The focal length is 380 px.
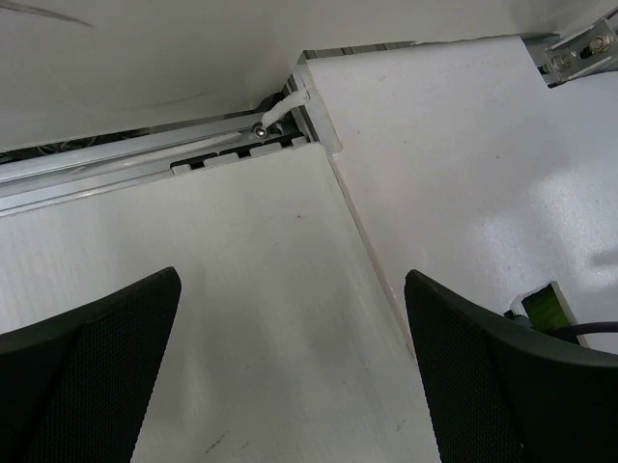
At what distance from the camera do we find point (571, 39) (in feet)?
1.17

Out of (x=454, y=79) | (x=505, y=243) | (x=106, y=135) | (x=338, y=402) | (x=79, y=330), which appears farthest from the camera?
(x=454, y=79)

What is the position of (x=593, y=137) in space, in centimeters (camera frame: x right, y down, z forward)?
(25.3, -8.9, 33.3)

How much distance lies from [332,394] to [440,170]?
16.4 centimetres

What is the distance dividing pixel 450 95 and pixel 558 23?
0.16 metres

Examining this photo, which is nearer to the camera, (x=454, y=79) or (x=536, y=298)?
(x=536, y=298)

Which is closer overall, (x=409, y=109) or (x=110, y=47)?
(x=110, y=47)

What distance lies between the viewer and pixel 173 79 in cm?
20.8

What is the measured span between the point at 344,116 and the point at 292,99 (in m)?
0.04

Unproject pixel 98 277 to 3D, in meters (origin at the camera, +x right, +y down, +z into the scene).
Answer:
(-0.098, 0.019, 0.174)

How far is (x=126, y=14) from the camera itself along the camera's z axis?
6.26 inches

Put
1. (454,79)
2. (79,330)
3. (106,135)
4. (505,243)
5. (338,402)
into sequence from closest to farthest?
(79,330), (338,402), (106,135), (505,243), (454,79)

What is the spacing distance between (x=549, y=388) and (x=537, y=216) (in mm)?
259

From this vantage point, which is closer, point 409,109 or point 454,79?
point 409,109

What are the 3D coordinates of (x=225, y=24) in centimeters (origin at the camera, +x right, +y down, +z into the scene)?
(-4.2, -10.6, 18.7)

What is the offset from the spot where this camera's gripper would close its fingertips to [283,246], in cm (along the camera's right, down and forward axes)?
(-0.8, -1.2, 6.0)

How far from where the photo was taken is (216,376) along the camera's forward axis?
0.18 meters

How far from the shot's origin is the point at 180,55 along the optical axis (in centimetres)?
19.3

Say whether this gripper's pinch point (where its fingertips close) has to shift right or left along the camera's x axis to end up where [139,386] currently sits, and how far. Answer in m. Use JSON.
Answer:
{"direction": "left", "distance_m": 0.046}

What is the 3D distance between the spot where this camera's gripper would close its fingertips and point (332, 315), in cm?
6.6

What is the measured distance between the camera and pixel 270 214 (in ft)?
0.70

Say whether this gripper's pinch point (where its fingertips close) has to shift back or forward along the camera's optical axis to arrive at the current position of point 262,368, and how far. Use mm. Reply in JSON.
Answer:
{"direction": "forward", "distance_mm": 37}

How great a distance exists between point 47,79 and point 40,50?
0.057ft

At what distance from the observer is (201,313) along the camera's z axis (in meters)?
0.18

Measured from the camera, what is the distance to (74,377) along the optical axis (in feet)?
0.28

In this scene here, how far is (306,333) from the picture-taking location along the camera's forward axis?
0.20 m

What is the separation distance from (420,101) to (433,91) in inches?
0.67
